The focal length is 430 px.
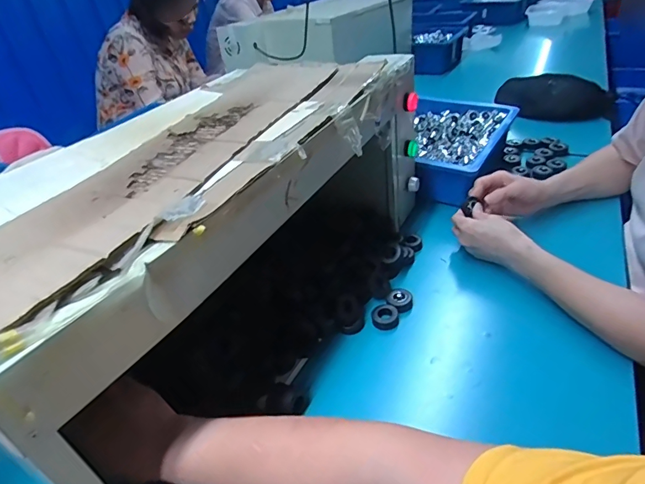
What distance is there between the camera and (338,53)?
4.051 ft

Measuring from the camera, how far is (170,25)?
1.84 metres

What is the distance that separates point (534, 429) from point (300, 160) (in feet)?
1.35

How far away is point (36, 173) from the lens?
0.49m

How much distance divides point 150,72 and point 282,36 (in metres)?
0.70

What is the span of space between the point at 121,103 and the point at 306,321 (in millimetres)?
1600

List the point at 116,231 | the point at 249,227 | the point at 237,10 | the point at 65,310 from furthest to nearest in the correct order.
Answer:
the point at 237,10 → the point at 249,227 → the point at 116,231 → the point at 65,310

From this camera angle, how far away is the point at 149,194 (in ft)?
1.34

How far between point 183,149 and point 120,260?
200 mm

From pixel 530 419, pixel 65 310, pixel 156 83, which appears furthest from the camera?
pixel 156 83

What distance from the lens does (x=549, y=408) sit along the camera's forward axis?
1.694 feet

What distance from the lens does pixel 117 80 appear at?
1715 millimetres

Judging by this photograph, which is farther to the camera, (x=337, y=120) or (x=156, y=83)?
(x=156, y=83)

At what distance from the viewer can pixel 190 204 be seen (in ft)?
1.26

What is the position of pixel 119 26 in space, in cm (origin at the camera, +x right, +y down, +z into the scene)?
(-82.8, -87.7, 175.4)

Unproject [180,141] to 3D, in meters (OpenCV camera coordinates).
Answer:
(-0.169, -0.120, 0.514)

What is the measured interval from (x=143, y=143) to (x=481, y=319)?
503 millimetres

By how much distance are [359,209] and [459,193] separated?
227 mm

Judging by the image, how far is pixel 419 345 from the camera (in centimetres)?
58.2

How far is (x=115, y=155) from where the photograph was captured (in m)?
0.51

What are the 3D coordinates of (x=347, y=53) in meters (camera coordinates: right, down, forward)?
(0.068, -0.512, 1.171)

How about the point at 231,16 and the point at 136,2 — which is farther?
the point at 231,16

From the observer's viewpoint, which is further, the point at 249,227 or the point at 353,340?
the point at 353,340
